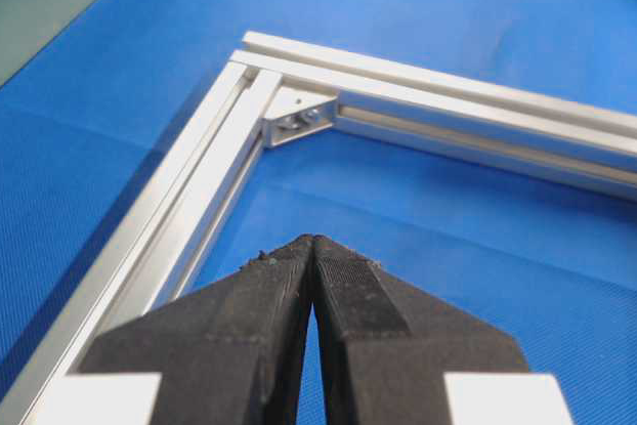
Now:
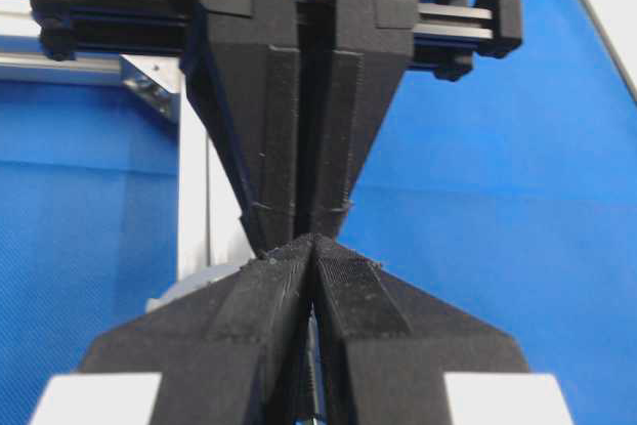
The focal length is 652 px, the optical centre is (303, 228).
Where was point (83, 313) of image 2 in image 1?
out of view
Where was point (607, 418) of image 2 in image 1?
out of view
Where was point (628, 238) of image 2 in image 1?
out of view
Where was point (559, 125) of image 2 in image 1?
out of view
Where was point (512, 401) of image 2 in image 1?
on the gripper
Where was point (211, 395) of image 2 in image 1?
on the gripper
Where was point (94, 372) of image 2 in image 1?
on the gripper
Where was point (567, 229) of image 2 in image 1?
out of view
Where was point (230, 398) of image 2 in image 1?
on the gripper
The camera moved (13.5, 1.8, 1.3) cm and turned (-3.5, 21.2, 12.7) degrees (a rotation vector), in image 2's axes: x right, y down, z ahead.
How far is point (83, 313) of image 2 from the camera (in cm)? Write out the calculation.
Match in image 1: out of view, so can't triangulate
Depth by eye ≈ 24.8 cm
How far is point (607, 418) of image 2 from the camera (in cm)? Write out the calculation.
Match in image 1: out of view, so can't triangulate
Depth by eye ≈ 26.3 cm
